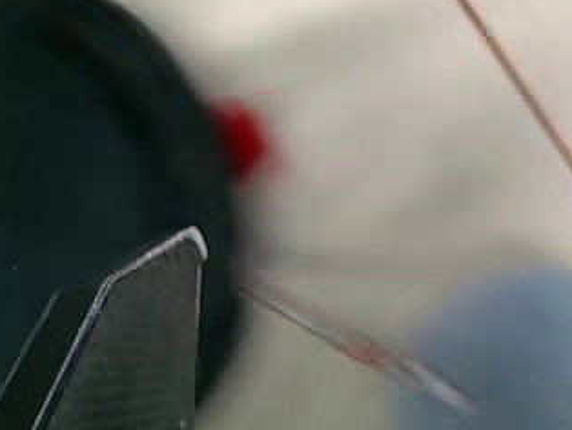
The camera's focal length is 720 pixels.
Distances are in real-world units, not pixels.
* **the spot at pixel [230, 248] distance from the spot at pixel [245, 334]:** 2.5 cm
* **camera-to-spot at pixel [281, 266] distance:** 21.6 cm
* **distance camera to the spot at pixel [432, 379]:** 21.4 cm
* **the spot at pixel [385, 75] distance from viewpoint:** 24.9 cm
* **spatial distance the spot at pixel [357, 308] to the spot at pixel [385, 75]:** 8.4 cm
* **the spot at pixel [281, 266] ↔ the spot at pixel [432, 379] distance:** 5.6 cm
